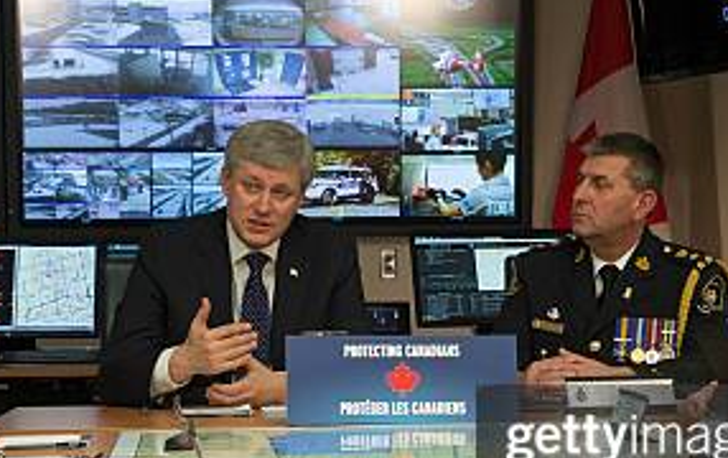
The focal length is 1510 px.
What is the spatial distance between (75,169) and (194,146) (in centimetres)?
46

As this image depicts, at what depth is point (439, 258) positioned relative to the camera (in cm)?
506

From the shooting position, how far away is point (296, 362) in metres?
2.60

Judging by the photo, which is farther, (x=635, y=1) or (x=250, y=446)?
(x=635, y=1)

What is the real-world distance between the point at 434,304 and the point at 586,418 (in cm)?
379

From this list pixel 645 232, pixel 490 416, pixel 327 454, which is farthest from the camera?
pixel 645 232

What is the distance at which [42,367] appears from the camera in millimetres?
4802

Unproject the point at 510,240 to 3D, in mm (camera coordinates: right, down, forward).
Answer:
(487, 39, 5052)

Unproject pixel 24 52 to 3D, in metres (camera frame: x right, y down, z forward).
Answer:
(-1.29, -0.67, 5.76)

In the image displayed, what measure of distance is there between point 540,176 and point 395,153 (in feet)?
2.05

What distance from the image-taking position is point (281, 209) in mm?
3348

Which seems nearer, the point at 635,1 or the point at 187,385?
the point at 187,385

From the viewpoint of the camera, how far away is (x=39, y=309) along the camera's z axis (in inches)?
198

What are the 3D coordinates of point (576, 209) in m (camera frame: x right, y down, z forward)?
(0.51, -0.04, 3.61)

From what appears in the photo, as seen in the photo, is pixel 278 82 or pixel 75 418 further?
pixel 278 82

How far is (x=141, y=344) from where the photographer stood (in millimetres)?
3280

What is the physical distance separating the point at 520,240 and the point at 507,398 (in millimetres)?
3672

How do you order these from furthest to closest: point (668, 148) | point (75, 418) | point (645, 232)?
point (668, 148)
point (645, 232)
point (75, 418)

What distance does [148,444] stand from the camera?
2385mm

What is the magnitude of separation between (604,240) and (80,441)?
1.59m

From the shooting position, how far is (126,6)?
19.1 ft

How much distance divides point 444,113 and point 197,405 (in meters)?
2.90

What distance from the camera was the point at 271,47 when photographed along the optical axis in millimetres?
5837
